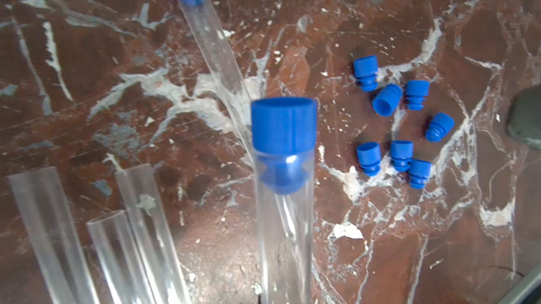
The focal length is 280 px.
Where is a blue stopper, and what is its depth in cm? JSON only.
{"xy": [369, 154], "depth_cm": 18.9}
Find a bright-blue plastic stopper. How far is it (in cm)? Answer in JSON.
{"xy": [440, 124], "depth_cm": 22.0}
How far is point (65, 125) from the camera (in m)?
0.13
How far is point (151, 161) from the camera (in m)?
0.14
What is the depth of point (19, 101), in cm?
11.9
